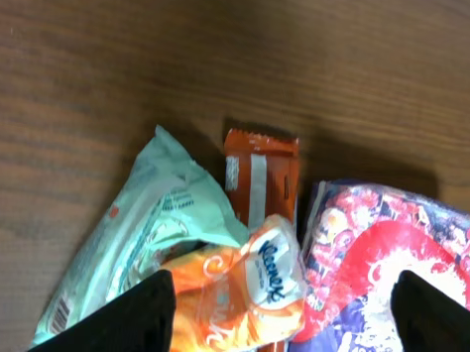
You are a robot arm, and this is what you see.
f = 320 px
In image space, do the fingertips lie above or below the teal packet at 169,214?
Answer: below
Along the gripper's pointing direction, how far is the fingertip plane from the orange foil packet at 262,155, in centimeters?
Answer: 10.9
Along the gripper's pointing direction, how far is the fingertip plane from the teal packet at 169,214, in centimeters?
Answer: 5.1
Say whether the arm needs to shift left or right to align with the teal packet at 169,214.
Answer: left
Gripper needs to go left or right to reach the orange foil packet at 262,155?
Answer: left
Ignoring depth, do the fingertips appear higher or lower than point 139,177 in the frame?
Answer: lower
